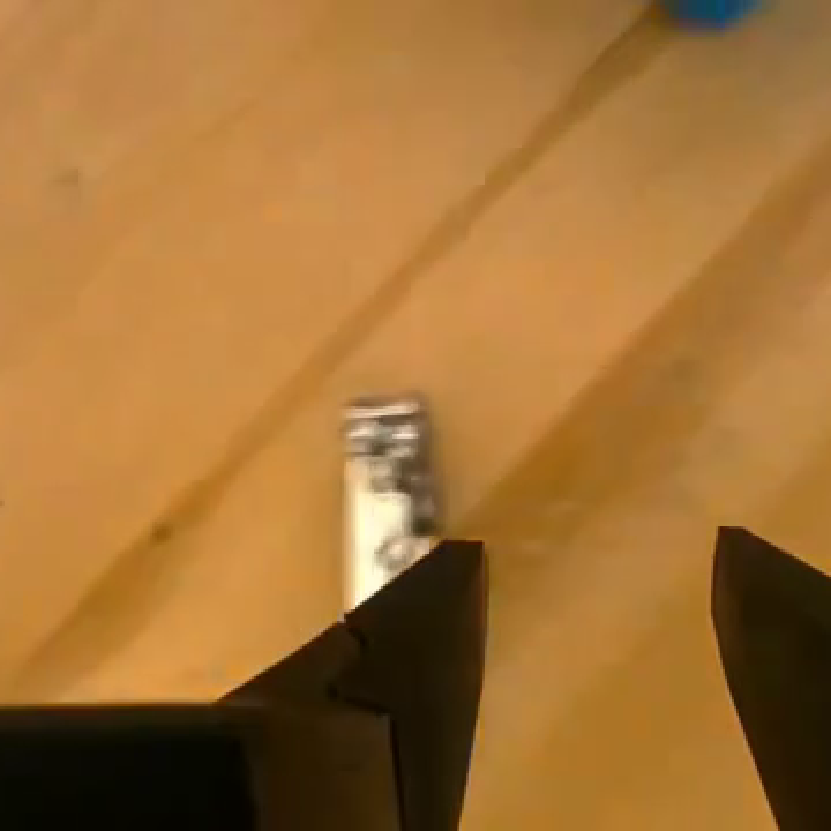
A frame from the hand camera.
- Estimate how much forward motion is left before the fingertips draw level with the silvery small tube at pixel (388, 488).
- Roughly 0.054 metres
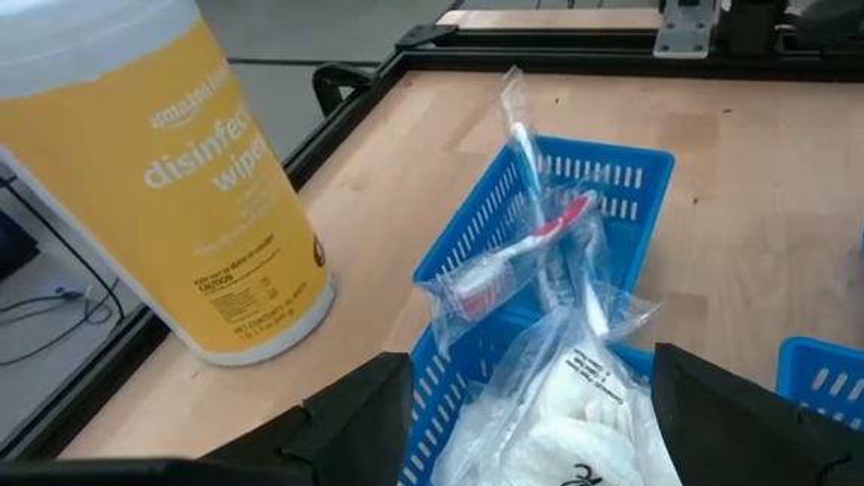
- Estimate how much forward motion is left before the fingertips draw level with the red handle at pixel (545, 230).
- Roughly 0.177 metres
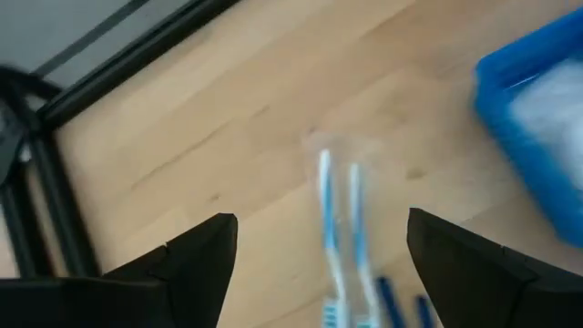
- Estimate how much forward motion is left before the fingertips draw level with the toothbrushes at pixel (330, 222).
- Roughly 0.130 metres
